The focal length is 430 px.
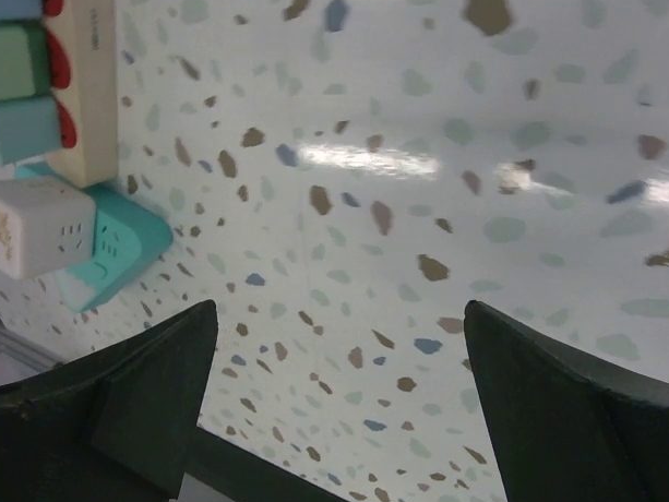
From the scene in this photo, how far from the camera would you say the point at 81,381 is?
0.271 ft

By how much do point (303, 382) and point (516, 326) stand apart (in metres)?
0.265

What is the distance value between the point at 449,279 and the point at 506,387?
0.433 ft

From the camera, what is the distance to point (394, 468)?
0.346 metres

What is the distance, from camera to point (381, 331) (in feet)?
0.931

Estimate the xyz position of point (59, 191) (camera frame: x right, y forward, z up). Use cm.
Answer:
(-20.5, 32.3, 4.4)

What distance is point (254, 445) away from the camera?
1.473 feet

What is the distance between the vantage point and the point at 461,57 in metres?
0.187

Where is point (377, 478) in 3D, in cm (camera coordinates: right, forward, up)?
(3.7, 36.5, -19.7)

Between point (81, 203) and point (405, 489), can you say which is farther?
point (405, 489)

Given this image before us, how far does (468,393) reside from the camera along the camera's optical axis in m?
0.271

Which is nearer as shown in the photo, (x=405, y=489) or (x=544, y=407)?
(x=544, y=407)

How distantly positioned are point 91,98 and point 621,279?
0.336 meters

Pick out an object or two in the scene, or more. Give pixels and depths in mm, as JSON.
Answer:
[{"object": "socket", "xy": [91, 88], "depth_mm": 291}]

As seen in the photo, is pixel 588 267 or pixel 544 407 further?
pixel 588 267

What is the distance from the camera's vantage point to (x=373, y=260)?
0.856 ft

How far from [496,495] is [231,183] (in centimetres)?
28.9

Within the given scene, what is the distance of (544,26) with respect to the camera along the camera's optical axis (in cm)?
16.7
